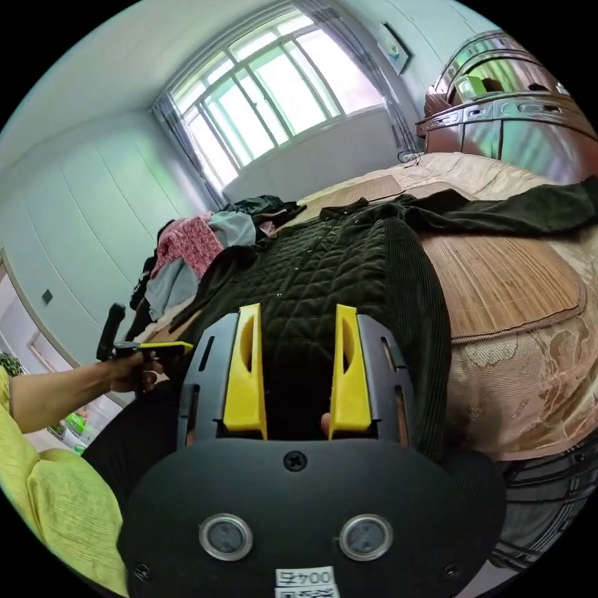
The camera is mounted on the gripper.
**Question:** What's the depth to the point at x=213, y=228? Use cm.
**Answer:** Around 92.4cm.

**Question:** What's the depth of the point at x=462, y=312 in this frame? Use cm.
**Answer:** Estimated at 18.8cm.

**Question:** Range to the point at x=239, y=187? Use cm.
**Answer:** Around 248.2cm.

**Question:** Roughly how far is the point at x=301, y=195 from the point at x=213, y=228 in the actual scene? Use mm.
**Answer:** Around 1739mm.

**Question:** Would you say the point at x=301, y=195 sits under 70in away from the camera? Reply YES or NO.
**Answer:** NO

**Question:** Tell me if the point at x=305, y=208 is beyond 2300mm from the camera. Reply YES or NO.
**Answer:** NO

